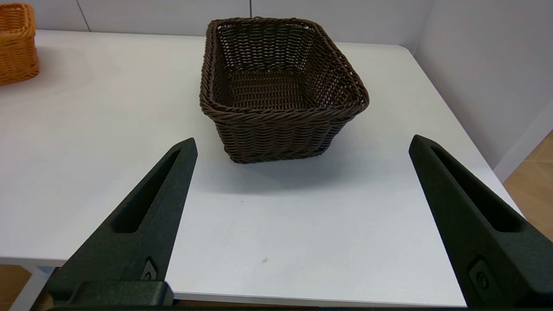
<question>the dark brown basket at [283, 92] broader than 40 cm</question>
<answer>nope</answer>
